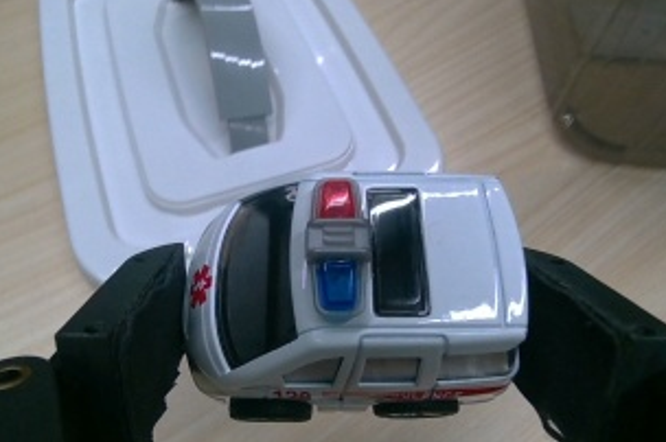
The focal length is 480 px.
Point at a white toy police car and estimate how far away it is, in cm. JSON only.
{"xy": [358, 298], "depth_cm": 7.3}
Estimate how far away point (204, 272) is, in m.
0.086
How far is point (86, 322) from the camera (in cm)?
6.8
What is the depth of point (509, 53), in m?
0.262
